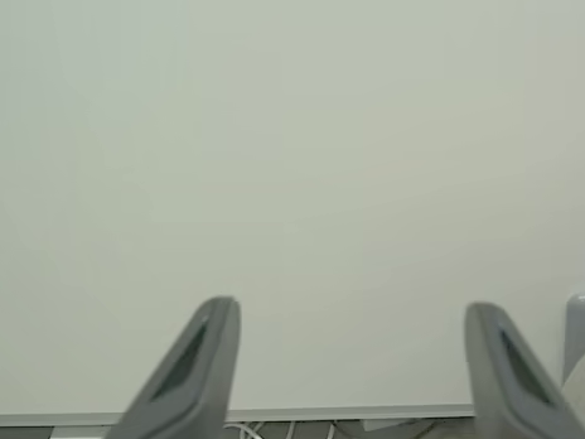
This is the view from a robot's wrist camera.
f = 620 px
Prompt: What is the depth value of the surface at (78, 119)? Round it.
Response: about 76cm

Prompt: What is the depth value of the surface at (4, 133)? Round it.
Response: about 78cm

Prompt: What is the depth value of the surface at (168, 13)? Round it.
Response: about 71cm

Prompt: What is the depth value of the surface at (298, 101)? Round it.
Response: about 71cm

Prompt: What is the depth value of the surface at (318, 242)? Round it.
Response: about 76cm

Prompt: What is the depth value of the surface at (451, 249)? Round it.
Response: about 74cm

